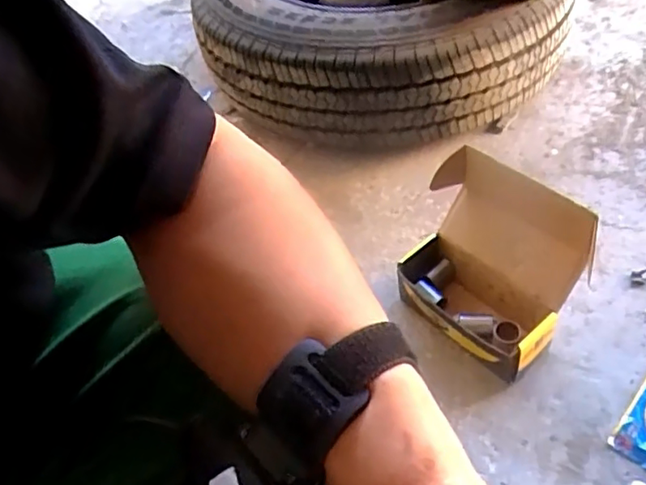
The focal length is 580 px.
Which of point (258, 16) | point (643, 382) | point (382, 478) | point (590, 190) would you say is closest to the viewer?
point (382, 478)

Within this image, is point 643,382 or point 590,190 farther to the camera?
point 590,190

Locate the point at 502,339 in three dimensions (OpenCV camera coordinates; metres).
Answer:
(0.193, 0.104, 0.618)

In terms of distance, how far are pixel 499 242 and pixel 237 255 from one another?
436 mm

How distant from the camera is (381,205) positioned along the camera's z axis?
0.815 m

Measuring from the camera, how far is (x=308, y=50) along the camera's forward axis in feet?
2.570

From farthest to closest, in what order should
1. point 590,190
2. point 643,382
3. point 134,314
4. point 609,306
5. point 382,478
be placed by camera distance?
point 590,190
point 609,306
point 643,382
point 134,314
point 382,478

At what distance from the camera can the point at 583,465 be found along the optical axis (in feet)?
1.814

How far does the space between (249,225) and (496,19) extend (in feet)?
2.094

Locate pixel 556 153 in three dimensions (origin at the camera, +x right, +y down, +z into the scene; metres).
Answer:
(0.348, -0.132, 0.828)

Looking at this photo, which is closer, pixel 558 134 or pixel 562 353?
pixel 562 353

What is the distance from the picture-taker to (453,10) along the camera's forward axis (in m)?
0.781

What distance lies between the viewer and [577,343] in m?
0.635

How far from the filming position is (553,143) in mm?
843

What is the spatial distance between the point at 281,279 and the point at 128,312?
127 millimetres

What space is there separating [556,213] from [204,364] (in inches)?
16.56

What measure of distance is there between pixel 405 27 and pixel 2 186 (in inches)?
25.05

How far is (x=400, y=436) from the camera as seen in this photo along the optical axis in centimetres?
21.0

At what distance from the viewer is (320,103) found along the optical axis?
0.815 meters

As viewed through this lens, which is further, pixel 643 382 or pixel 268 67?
pixel 268 67

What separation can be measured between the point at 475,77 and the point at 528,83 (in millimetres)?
122

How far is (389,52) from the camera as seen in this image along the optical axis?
756mm

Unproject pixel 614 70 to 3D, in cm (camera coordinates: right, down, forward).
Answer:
(50.3, -29.7, 93.8)
